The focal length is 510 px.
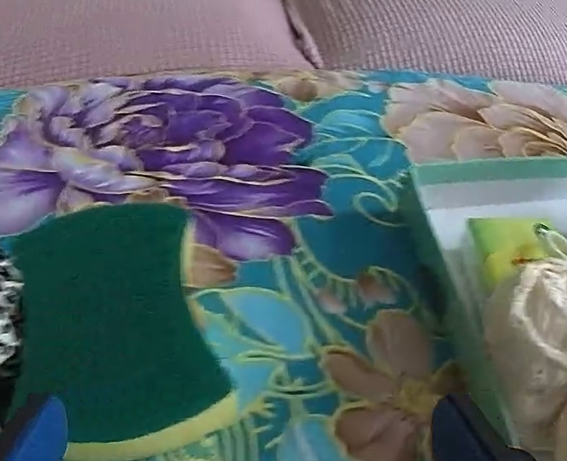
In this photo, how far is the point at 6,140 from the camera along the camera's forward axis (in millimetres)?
265

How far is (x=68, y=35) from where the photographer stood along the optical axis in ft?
1.18

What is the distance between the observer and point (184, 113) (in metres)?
0.28

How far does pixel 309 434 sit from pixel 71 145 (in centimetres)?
20.0

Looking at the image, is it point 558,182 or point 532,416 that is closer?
point 532,416

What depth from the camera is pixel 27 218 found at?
0.23 m

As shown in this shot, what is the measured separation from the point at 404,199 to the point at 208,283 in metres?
0.10

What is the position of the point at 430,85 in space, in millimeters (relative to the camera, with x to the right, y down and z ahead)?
(102, -100, 328)

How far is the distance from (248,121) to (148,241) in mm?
121

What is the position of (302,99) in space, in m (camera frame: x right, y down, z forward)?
(0.012, -0.081, 0.304)

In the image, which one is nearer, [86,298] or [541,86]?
[86,298]

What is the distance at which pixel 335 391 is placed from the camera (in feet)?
0.60

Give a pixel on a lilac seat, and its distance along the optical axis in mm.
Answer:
[84,17], 379 mm

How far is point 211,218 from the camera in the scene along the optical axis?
23.4 centimetres

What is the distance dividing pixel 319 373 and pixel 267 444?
34mm

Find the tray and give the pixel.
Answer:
(437,223)

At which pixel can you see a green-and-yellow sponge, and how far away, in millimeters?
(125, 329), 162 millimeters

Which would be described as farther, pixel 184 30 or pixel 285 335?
pixel 184 30

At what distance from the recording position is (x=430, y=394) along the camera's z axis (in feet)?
0.60

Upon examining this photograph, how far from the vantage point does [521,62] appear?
1.297 ft
